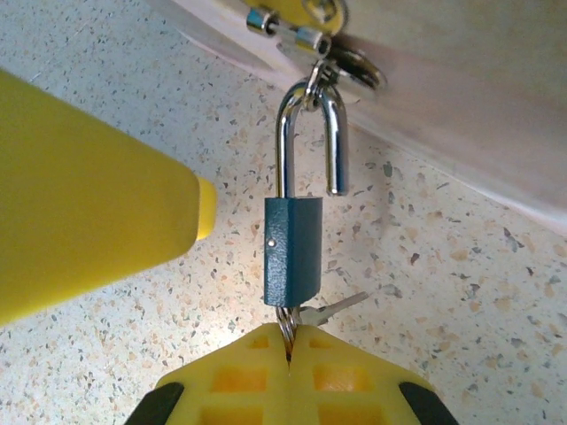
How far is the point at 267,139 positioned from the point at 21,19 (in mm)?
233

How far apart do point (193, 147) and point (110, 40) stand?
0.098 m

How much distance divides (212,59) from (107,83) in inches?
2.77

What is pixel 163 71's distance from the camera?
168 mm

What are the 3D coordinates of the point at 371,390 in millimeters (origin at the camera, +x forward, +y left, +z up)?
(63, -16, -32)

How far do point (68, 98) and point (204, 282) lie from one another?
0.147 meters

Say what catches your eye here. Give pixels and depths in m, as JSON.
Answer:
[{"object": "padlock", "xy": [293, 251], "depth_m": 0.075}]

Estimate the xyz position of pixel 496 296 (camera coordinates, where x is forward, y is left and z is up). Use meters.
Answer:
(0.094, -0.058, -0.022)

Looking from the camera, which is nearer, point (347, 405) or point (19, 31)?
point (347, 405)

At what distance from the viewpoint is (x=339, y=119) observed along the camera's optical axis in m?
0.072

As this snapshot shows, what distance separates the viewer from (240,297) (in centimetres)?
12.9

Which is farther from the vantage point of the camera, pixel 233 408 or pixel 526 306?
pixel 526 306

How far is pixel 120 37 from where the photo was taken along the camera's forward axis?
7.38 inches

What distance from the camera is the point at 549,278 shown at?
0.295 feet

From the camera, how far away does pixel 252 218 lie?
0.132 metres

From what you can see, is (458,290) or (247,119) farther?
(247,119)

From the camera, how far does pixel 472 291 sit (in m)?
0.097

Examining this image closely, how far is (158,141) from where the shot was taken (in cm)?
16.2
